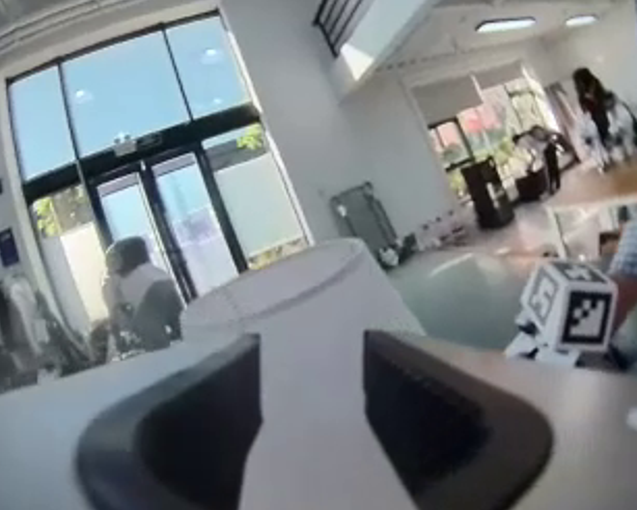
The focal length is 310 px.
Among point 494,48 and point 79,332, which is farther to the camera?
point 494,48

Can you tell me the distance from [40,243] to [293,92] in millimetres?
3787

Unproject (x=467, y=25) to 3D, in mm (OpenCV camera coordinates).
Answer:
(1967, -2787, 3070)

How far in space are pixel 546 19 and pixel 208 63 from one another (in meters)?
4.972

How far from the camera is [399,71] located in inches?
156.73

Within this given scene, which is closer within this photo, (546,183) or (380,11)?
(380,11)

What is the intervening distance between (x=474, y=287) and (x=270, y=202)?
2.623 meters

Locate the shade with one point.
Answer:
(297,341)

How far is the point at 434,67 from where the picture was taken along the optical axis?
4.156 meters

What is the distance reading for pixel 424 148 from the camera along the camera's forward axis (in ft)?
13.754

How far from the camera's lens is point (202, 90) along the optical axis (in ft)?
11.515

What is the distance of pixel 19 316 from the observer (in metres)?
2.521

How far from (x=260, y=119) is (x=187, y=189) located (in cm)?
132.0

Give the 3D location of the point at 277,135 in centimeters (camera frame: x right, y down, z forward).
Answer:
(-51.3, -147.6, 365.7)

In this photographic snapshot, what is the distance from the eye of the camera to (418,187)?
4185 mm

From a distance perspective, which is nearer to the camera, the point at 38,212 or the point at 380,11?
the point at 380,11

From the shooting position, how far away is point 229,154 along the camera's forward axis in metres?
3.776

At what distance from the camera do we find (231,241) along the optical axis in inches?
153.43
